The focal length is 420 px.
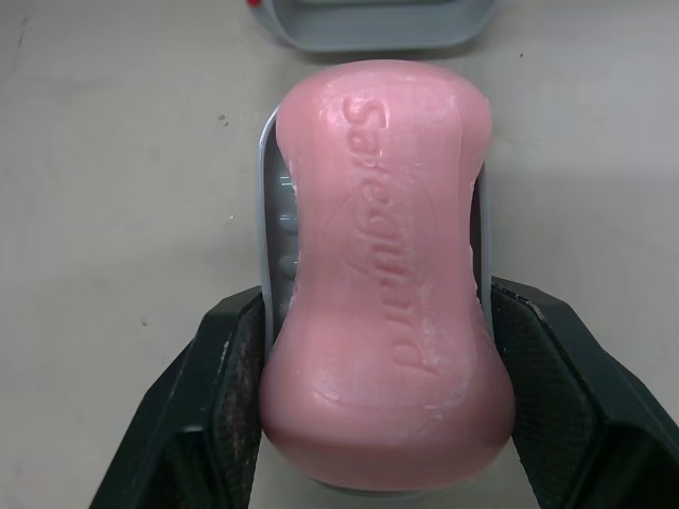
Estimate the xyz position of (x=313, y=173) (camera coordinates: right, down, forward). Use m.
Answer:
(-0.005, -0.016, 0.079)

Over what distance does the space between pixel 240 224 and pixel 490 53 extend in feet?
0.319

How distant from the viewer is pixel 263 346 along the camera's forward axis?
8.9 centimetres

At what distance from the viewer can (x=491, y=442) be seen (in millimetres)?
72

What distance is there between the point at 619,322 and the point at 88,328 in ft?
0.478

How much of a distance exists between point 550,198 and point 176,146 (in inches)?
4.57

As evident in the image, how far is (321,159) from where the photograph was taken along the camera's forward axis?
7.8cm

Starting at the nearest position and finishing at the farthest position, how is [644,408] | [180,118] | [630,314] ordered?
[644,408] → [630,314] → [180,118]

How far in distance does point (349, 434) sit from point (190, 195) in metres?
0.090

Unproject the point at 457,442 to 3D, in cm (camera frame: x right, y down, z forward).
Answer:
(1.9, 3.1, 6.8)

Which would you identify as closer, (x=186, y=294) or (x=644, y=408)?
(x=644, y=408)

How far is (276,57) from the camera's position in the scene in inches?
5.53

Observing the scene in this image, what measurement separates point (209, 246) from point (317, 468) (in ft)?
0.239

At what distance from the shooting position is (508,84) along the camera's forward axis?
0.434ft

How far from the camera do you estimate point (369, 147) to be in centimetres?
7.7

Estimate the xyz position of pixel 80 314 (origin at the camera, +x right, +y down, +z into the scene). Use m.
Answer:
(-0.074, 0.017, 0.117)

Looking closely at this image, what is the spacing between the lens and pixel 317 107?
8.0 centimetres

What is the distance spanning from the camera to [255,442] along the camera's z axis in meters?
0.079

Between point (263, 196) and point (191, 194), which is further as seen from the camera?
point (191, 194)

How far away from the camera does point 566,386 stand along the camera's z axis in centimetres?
6.3

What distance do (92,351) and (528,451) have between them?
11.0cm

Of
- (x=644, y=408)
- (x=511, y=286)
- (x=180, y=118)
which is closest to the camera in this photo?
(x=644, y=408)

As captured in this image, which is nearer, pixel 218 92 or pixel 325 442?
pixel 325 442
